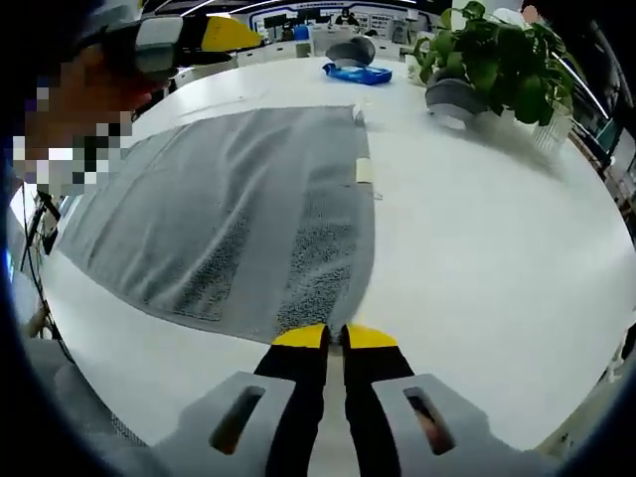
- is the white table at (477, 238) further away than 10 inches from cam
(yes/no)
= No
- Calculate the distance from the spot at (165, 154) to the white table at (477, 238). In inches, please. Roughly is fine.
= 18
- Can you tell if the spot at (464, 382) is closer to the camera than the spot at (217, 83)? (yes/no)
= Yes
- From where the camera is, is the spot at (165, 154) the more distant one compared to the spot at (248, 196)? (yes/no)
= Yes
